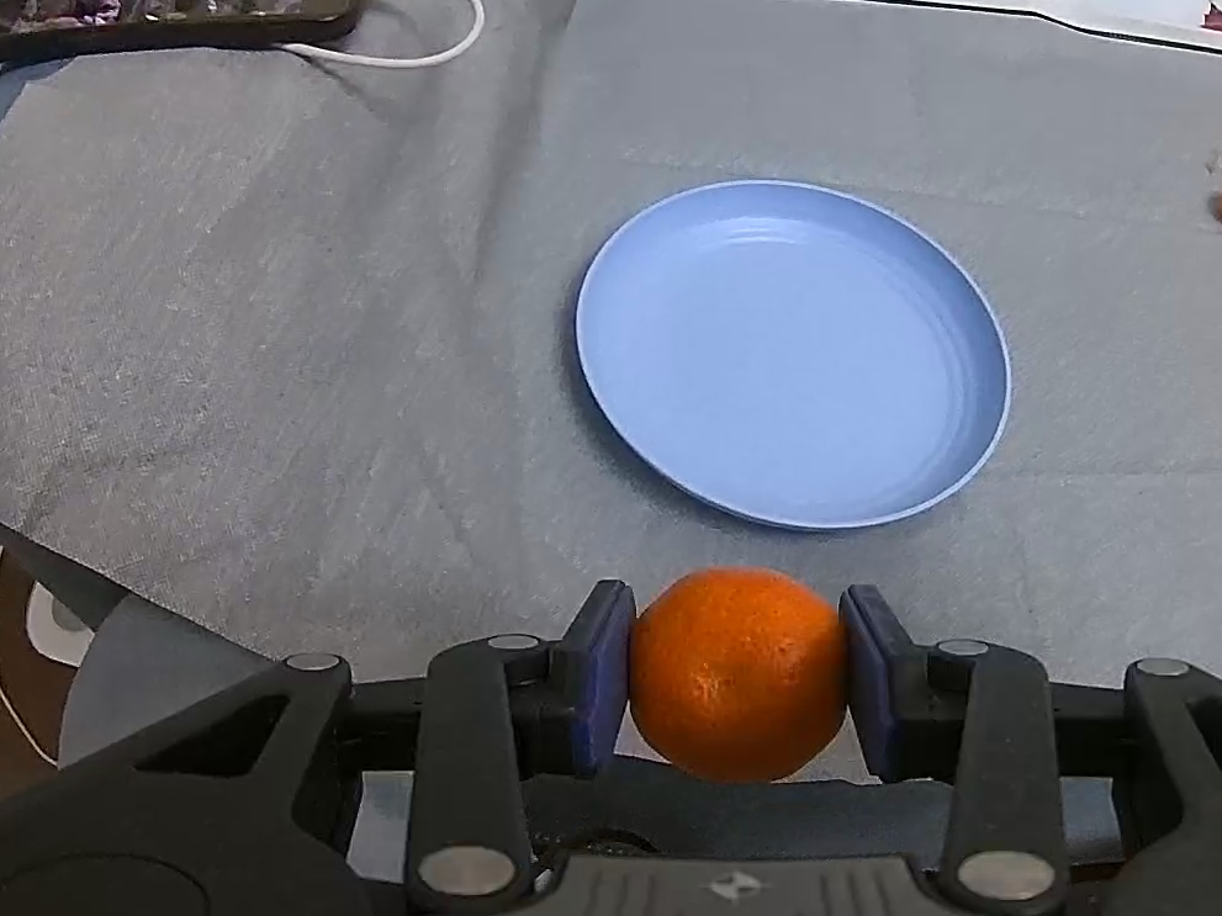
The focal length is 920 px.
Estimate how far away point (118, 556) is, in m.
0.195
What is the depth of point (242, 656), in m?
0.229
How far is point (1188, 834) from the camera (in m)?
0.061
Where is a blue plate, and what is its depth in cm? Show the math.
Location: (784, 345)
Edges: (582, 285), (1003, 425)
Apparent span = √((1003 − 582)² + (425 − 285)²) = 444 px
Real span ≈ 19.9 cm
Distance = focal length × real span ÷ apparent span = 920 × 19.9 ÷ 444 = 41.2 cm
